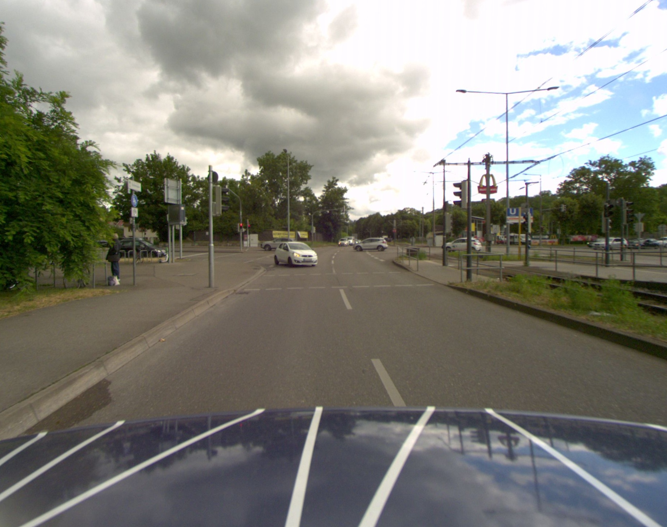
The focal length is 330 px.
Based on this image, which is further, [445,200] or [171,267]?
[171,267]

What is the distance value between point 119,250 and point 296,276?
23.2 feet

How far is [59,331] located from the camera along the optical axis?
216 inches

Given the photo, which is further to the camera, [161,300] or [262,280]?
[262,280]

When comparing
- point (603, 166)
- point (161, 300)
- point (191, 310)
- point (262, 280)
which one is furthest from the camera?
point (603, 166)

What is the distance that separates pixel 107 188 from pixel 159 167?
158ft

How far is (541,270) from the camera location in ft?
53.3

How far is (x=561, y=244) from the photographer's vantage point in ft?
202

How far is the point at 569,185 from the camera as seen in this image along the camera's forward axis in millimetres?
68311

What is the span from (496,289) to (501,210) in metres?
64.3

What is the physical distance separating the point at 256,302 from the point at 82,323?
4029mm

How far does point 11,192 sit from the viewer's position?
7.00 metres

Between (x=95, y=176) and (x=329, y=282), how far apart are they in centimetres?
830

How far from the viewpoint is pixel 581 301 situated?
634 cm

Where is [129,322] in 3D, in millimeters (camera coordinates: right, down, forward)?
(-3833, 1103, 6108)

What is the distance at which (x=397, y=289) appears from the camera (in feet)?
36.2

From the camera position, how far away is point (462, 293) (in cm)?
947

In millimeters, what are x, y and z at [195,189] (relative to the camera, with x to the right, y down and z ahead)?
(-21921, -11759, 50606)

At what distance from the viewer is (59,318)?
6.29 meters

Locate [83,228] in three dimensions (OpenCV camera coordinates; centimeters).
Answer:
(-674, -93, 855)

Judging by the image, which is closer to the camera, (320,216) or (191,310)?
(191,310)

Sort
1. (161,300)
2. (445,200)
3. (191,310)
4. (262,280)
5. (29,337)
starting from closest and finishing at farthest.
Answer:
1. (29,337)
2. (191,310)
3. (161,300)
4. (262,280)
5. (445,200)

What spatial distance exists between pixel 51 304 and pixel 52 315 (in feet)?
3.78
